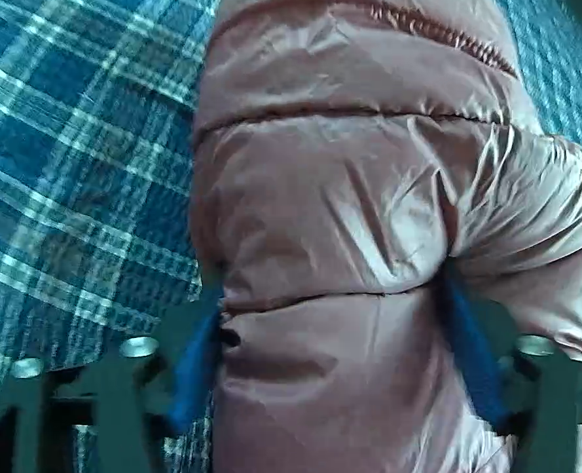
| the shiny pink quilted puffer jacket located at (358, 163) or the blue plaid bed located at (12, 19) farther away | the blue plaid bed |
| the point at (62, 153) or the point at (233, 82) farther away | the point at (62, 153) |
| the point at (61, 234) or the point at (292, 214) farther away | the point at (61, 234) |
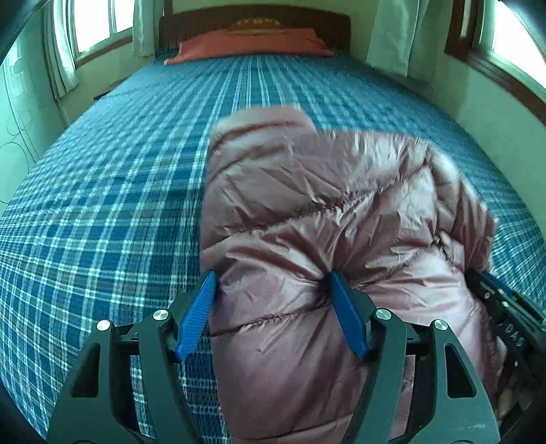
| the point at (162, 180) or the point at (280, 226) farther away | the point at (162, 180) |
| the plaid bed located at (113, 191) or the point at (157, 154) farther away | the point at (157, 154) |
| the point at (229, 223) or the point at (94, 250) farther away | the point at (94, 250) |
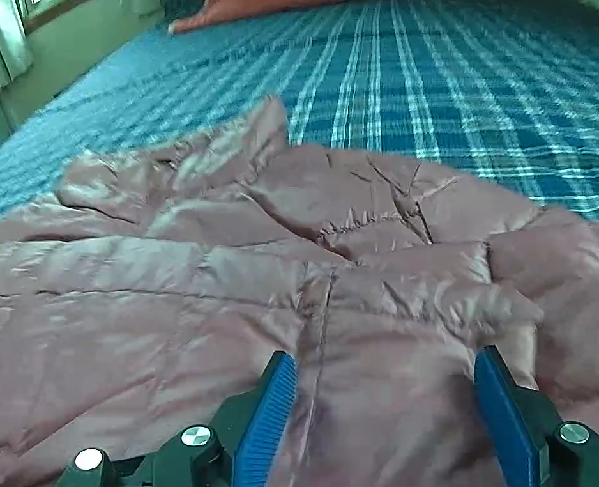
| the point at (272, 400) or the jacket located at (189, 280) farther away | the jacket located at (189, 280) |
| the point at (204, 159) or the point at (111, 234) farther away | the point at (204, 159) |
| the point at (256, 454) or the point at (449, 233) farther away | the point at (449, 233) |
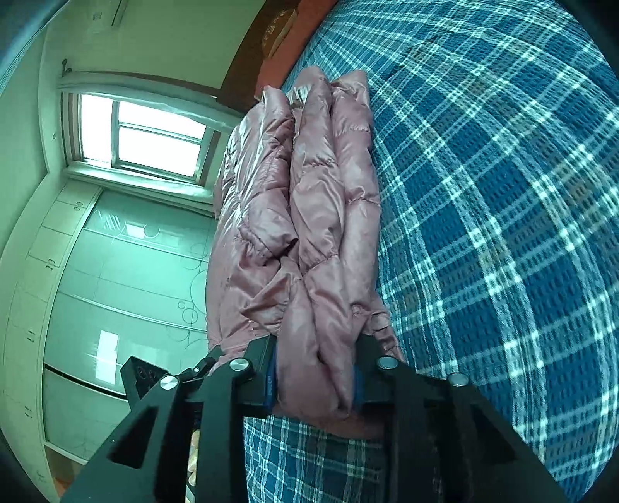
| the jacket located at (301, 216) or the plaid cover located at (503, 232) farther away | the jacket |
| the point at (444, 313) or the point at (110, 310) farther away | the point at (110, 310) |
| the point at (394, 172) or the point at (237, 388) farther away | the point at (394, 172) |
